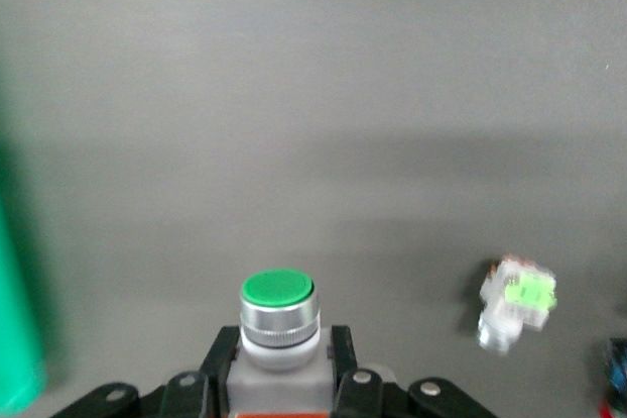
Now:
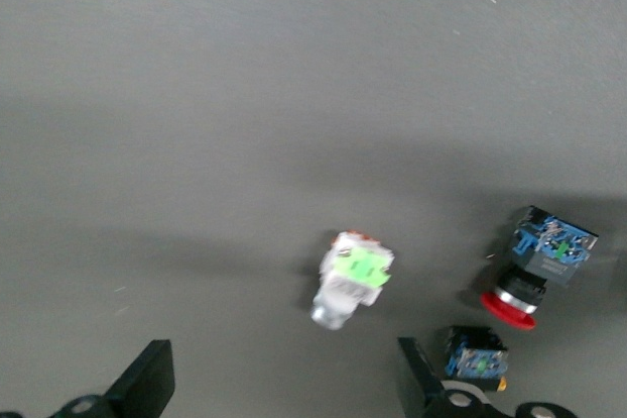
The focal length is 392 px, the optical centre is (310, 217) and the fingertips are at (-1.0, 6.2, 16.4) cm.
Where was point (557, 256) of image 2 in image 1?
out of view
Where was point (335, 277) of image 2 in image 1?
[505, 304]
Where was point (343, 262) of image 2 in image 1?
[511, 289]
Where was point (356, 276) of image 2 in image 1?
[526, 301]
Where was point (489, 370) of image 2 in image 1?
out of view
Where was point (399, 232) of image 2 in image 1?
[553, 255]
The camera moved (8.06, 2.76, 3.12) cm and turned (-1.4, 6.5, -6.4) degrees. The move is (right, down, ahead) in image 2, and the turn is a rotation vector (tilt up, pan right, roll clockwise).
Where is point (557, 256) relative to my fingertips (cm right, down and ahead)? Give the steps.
Same point in image 1: out of view, so can't triangulate
Depth ≈ 24.7 cm
Right of the camera ≈ 15.8 cm
Down from the camera ≈ 2.5 cm
Offset = (right, down, depth) - fingertips = (15.8, 2.5, 24.7) - (-1.0, 6.2, 16.4) = (16.8, -3.7, 8.3) cm
If I closed now, would that point be between the fingertips? no
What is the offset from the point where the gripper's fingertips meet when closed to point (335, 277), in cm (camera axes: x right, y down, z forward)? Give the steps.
Same point in image 1: (505, 304)
Lens distortion: small
Corrected for the turn = (505, 304) rotated by (1.4, -6.5, 6.4) degrees = (442, 308)
Disparity in x = 442 - 335 = 107 px
Pixels from centre = 442 - 310 = 132 px
Depth = (focal length × move right - pixels from centre × move ahead) / disparity = (392 × 8.06 - 132 × 3.12) / 107 = (3159.52 - 411.84) / 107 = 2747.68 / 107 = 25.7 cm
Right of the camera = (x - centre x) × depth / focal length = (335 - 310) × 25.7 / 392 = 1.6 cm
Down from the camera = (y - centre y) × depth / focal length = (277 - 217) × 25.7 / 392 = 3.9 cm
Offset = (right, down, depth) - fingertips = (1.6, 3.9, 25.7) - (-1.0, 6.2, 16.4) = (2.6, -2.3, 9.3) cm
If I closed now, would that point be between the fingertips? no
